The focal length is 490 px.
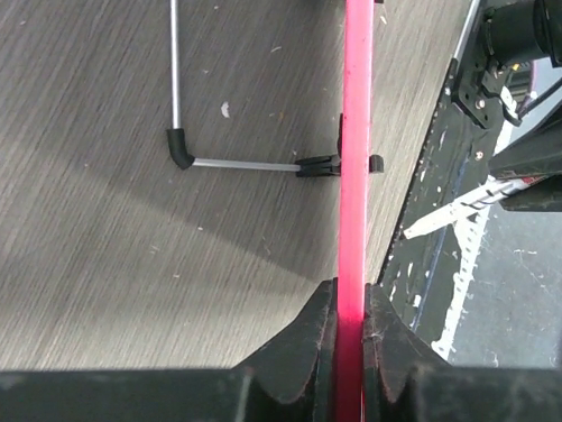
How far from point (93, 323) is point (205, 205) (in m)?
0.099

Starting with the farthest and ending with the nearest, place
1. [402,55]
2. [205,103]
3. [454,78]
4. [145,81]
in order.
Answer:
[454,78], [402,55], [205,103], [145,81]

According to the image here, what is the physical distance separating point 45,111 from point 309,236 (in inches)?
7.59

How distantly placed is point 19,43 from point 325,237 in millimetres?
234

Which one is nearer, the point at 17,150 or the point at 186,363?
the point at 17,150

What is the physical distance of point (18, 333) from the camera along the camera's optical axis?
0.909 ft

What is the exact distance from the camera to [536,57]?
0.482m

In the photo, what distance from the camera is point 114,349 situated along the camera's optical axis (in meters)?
0.304

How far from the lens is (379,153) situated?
0.429 m

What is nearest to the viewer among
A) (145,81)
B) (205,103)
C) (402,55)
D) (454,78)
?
(145,81)

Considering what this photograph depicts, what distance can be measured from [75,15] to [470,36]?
15.05 inches

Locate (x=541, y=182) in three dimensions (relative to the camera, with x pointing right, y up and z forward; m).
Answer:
(0.117, 0.013, 0.204)

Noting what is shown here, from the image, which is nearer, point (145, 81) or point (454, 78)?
point (145, 81)

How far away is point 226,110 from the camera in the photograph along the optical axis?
1.128 feet

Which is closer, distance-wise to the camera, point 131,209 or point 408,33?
point 131,209

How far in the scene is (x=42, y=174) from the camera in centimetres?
28.4

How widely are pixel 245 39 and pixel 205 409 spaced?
0.347m

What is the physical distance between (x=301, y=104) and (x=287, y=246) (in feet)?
0.358

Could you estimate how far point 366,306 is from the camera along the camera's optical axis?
0.379ft

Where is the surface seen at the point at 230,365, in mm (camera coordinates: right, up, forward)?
(-34, -109, 346)

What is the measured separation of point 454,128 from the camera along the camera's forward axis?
1.605ft

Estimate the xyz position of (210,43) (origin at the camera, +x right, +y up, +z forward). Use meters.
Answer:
(-0.045, 0.111, 0.338)

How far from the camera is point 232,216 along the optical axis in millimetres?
347
